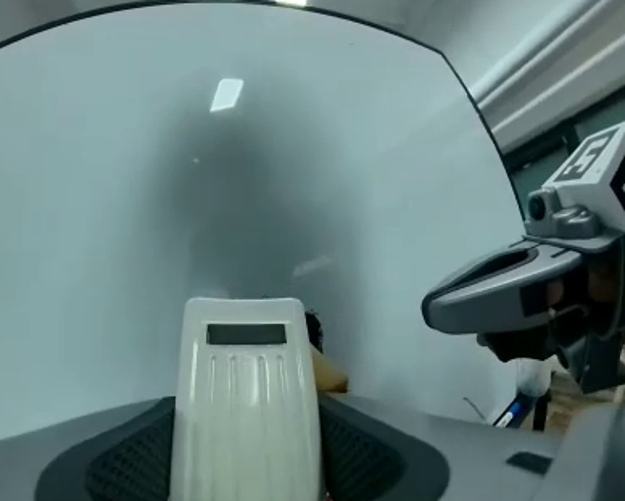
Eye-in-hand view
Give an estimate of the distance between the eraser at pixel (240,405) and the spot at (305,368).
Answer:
The distance is about 2.8 cm.
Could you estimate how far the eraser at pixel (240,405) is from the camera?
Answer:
Maybe 7.1 cm.
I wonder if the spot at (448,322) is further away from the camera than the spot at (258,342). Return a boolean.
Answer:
True
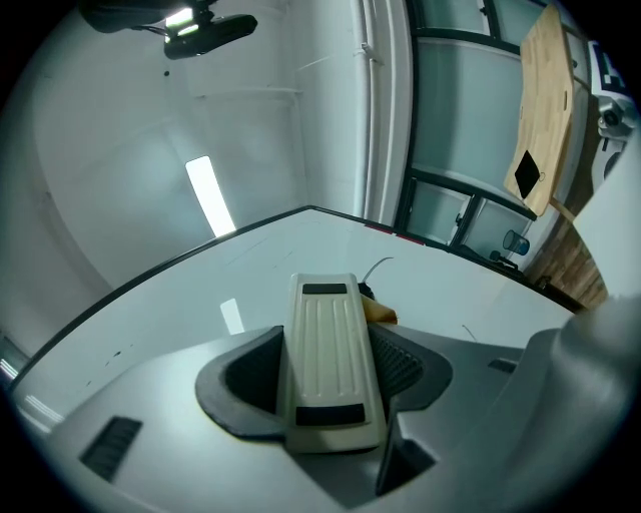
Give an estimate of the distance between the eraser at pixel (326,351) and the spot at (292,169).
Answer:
The distance is about 248.2 cm.
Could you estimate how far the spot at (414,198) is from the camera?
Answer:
Maybe 200.8 cm.
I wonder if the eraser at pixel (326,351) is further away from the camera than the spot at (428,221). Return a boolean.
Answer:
False
